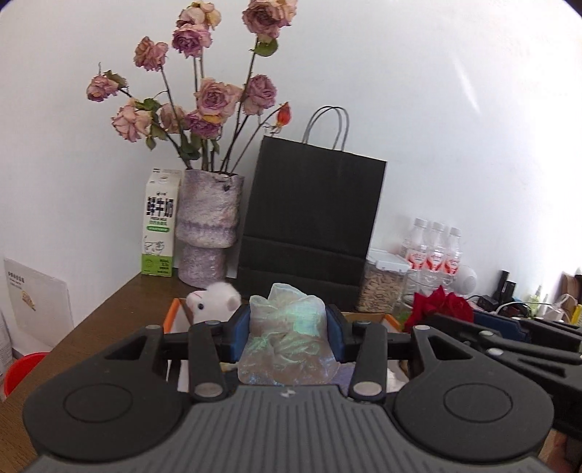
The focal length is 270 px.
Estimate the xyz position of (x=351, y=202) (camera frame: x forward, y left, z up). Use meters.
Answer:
(0.516, -0.122, 0.079)

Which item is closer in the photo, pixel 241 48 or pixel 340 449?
pixel 340 449

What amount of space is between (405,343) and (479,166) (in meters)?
0.764

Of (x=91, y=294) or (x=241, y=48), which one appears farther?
(x=91, y=294)

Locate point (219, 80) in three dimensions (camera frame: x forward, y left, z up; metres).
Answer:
(0.542, 0.162, 0.384)

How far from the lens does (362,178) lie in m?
0.505

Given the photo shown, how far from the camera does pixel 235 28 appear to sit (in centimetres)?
50.6

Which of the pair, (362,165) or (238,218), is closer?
(362,165)

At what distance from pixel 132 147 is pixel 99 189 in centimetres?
15.0

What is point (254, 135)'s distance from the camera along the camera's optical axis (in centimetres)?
56.5

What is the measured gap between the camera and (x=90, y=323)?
32.8 centimetres

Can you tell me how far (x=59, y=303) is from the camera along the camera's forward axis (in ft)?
2.167

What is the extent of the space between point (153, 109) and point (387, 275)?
58.5 cm

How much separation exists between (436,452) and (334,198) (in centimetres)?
50.4

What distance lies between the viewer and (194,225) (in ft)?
1.644

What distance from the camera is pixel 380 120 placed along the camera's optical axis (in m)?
0.580

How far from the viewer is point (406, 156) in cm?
60.3
